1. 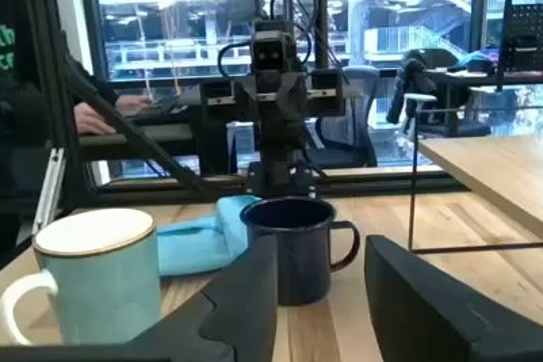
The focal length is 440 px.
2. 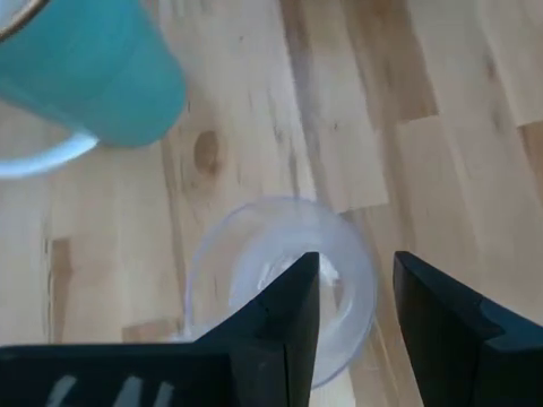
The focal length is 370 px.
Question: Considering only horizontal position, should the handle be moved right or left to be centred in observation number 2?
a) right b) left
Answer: a

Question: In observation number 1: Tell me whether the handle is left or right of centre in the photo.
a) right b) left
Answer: b

